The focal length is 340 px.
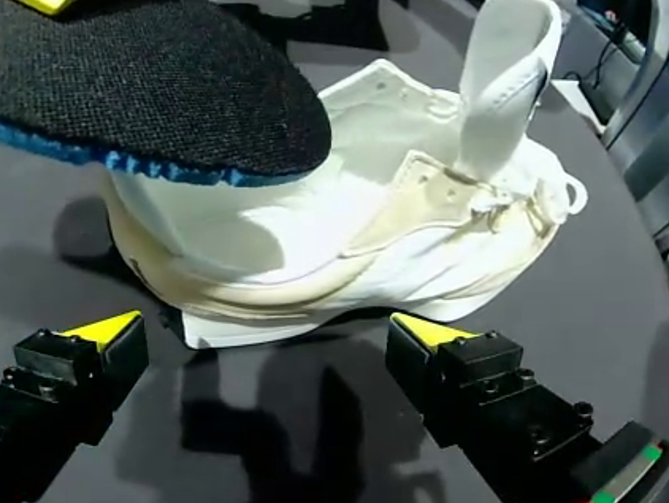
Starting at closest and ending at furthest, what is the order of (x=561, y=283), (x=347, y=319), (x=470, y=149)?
(x=470, y=149)
(x=347, y=319)
(x=561, y=283)

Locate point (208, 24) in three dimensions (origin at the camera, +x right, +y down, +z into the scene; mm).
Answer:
(-36, -66, 77)

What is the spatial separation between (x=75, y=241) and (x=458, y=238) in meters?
0.248

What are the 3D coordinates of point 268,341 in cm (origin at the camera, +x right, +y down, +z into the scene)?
(-3.7, 5.3, 18.9)

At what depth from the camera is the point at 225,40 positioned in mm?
79

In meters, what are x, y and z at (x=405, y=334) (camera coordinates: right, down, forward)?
(0.023, 0.027, 0.107)

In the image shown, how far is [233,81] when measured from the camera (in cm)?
7.2

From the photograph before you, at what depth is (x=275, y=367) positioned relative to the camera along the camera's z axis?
184 mm

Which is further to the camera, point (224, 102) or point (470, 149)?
point (470, 149)

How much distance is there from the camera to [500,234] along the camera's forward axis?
6.70 inches

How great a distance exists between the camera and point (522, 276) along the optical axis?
226 mm

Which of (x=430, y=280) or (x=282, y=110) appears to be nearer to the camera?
(x=282, y=110)

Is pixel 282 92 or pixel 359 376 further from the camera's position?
pixel 359 376

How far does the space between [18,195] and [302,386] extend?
11.14 inches

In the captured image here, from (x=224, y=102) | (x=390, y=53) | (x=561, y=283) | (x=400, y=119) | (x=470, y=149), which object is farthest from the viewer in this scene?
(x=390, y=53)

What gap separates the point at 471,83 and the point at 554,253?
182mm

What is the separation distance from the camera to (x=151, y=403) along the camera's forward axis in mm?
161

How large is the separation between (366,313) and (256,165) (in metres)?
0.153

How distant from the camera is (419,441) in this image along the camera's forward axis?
175 mm

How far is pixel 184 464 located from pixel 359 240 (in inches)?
6.27

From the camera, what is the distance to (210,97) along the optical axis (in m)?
0.064

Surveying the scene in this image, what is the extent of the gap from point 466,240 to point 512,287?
0.101 m

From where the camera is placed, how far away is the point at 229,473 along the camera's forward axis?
0.503 ft
